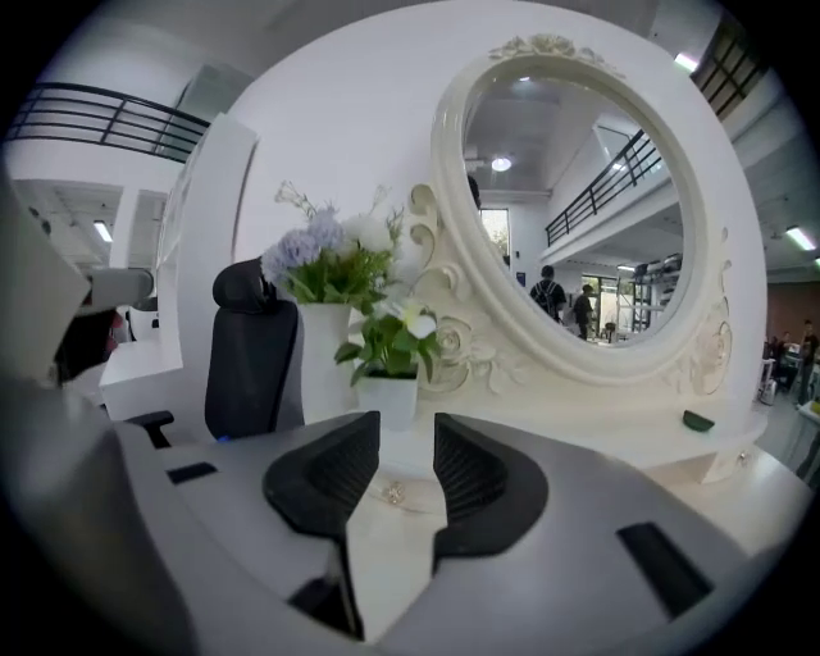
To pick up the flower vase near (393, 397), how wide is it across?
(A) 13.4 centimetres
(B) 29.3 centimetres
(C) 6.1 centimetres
C

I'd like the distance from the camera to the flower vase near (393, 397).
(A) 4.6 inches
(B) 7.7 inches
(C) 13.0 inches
B

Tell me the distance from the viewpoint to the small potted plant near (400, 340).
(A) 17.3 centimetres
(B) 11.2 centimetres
A

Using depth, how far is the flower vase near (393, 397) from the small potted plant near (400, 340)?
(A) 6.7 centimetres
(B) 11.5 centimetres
A

